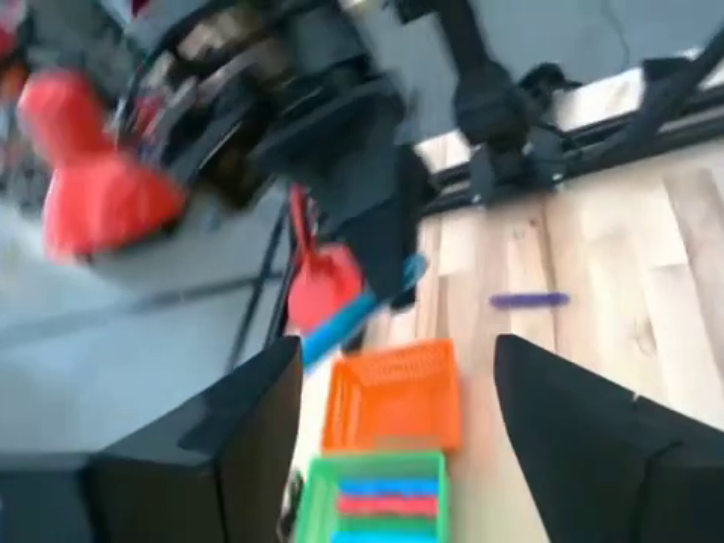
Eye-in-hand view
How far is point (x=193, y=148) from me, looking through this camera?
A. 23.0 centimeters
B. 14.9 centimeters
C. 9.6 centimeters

A

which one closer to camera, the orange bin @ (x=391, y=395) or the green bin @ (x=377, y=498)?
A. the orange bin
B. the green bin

B

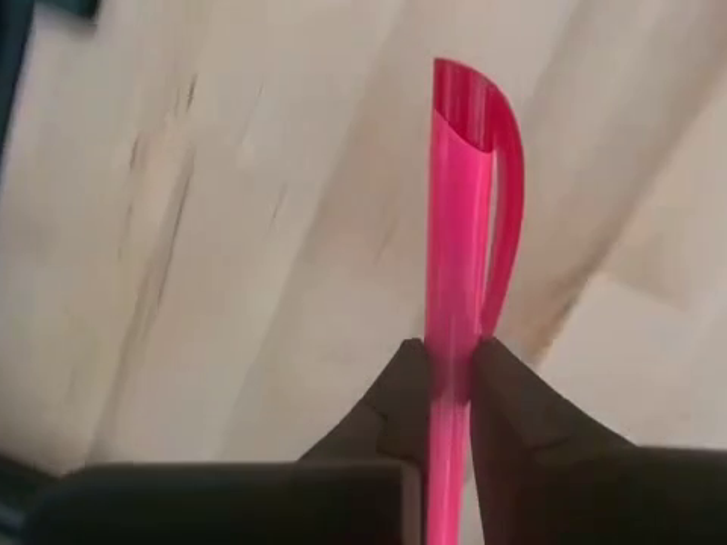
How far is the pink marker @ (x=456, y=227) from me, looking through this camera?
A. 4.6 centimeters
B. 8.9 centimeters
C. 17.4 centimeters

B

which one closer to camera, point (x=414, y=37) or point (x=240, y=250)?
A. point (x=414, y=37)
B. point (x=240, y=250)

A

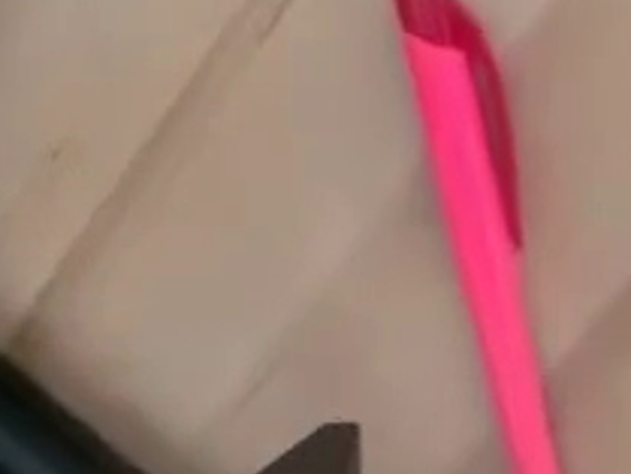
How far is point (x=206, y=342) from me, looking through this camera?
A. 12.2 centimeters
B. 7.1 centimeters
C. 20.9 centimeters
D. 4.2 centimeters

C

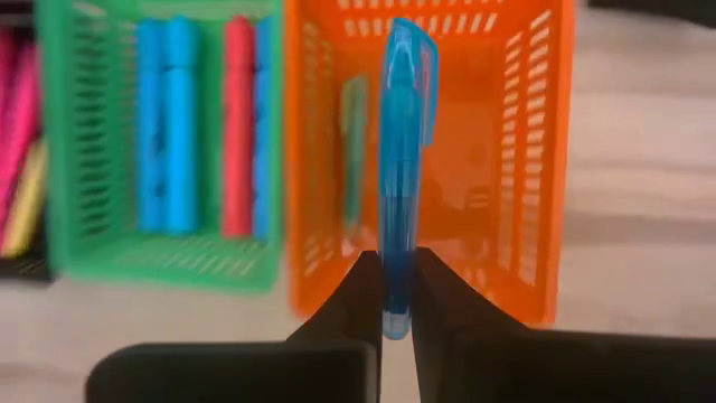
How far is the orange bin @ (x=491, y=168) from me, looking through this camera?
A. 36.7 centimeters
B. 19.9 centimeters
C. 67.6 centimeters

B

